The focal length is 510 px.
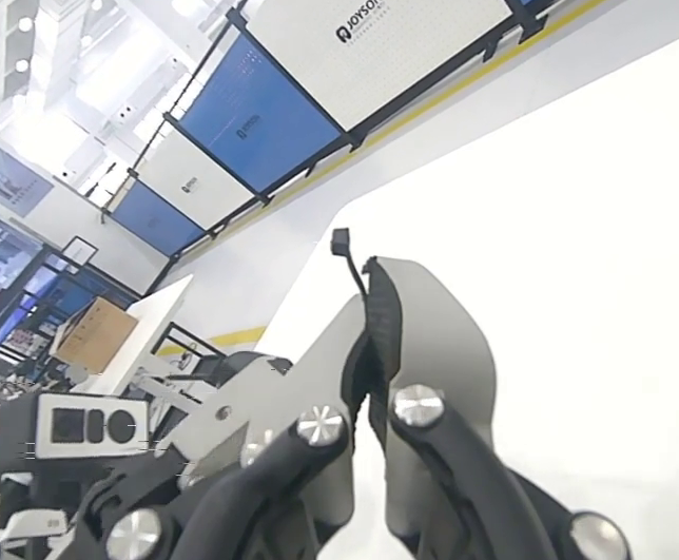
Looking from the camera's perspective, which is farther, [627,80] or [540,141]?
[540,141]

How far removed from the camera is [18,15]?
17.172 ft

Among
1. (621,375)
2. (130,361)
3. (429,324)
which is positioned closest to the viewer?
(429,324)

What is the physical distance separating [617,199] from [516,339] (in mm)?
118

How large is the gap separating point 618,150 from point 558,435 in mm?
223

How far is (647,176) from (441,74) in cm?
238.8

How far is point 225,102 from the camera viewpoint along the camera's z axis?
10.393ft

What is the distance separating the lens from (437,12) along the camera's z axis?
2.236 meters

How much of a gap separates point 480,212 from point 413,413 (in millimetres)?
376

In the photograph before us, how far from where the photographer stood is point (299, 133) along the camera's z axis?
3.103m

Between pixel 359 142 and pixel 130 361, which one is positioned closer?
pixel 130 361

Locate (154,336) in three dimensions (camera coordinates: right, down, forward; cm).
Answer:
(-53.8, 17.4, 147.3)

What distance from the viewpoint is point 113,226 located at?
15.970 ft

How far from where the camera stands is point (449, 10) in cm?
220.6

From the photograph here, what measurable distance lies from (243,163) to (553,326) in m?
3.438

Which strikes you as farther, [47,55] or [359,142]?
[47,55]

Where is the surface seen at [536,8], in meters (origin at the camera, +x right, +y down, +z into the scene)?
(0.883, -1.183, 2.068)

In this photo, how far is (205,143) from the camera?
11.639ft

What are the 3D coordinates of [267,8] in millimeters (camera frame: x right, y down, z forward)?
(-344, -1402, 2570)

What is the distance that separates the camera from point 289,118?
3.040 m

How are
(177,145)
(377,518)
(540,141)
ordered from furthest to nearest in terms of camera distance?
(177,145), (540,141), (377,518)

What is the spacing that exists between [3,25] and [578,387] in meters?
6.566

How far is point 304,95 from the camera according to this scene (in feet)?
9.441
